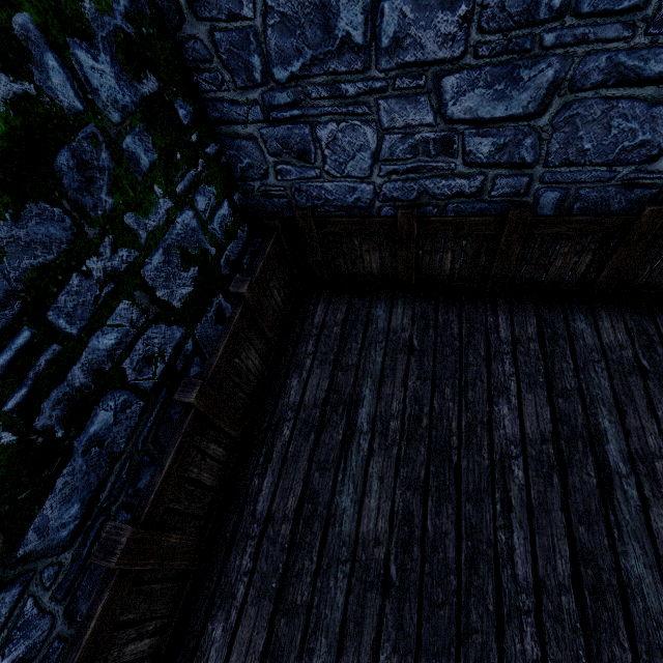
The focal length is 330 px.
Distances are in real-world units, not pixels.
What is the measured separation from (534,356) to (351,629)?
2710mm

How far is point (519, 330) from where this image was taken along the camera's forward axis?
3.37 meters

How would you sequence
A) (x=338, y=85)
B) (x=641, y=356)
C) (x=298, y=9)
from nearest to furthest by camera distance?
(x=298, y=9), (x=338, y=85), (x=641, y=356)

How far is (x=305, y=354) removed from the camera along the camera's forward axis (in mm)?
3652

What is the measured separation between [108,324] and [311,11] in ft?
7.66

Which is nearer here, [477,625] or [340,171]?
[477,625]

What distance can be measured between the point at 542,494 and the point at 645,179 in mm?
2475

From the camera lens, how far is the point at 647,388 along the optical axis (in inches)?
112

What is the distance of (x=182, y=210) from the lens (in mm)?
2570

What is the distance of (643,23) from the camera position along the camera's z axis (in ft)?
5.98

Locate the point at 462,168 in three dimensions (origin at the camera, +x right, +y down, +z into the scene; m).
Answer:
(1.05, -1.31, 2.67)

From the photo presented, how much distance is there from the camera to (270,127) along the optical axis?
2.74m

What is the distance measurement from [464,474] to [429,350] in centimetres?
121

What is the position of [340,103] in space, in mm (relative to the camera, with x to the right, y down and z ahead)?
(66, -1705, 2475)

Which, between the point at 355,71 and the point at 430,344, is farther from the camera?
the point at 430,344

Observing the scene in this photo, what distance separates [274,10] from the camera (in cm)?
212

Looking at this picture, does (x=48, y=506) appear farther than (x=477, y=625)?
No

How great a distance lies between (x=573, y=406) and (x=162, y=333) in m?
3.44

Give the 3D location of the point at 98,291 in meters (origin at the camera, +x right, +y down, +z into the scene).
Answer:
(-1.38, -0.24, 1.96)

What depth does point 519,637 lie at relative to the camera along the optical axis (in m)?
2.12

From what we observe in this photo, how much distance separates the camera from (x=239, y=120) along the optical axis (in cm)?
275

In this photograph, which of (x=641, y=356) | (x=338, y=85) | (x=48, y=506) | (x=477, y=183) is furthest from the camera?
(x=641, y=356)

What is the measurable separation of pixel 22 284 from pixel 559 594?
3.64 meters
